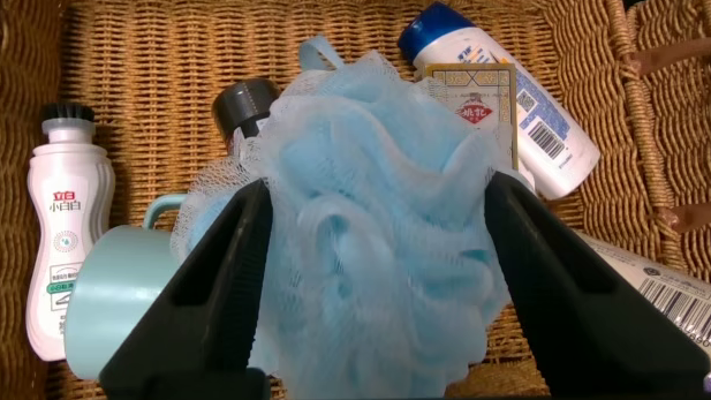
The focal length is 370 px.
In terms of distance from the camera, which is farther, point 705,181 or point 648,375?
point 705,181

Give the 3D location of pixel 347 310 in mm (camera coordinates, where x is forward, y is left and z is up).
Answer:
(117, 3, -35)

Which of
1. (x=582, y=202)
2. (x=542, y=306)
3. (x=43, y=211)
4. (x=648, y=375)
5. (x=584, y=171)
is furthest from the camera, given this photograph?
(x=582, y=202)

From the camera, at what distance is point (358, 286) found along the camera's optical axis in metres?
0.116

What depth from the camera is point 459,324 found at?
123 mm

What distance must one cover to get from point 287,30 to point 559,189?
234 mm

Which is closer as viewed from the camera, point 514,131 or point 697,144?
point 514,131

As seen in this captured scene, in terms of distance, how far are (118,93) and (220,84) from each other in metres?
0.071

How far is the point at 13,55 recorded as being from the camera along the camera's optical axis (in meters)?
0.208

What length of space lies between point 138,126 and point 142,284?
136mm

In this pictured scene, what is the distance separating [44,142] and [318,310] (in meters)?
0.222

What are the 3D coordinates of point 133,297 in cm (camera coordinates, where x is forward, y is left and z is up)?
(16.6, 10.1, -4.5)

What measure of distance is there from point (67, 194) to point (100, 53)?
11.5 centimetres

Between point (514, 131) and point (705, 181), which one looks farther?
point (705, 181)

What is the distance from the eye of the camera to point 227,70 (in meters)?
0.272

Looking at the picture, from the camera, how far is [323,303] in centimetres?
11.9

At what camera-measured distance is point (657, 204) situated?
0.242 metres

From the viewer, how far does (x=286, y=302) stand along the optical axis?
120 mm

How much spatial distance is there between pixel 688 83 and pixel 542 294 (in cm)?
30.8

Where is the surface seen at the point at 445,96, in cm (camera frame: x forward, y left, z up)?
(22.9, -5.5, 6.4)

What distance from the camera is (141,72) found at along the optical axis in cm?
26.2

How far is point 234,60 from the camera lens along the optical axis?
0.903ft

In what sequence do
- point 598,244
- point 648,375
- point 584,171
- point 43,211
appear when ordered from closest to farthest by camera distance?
point 648,375 → point 43,211 → point 598,244 → point 584,171
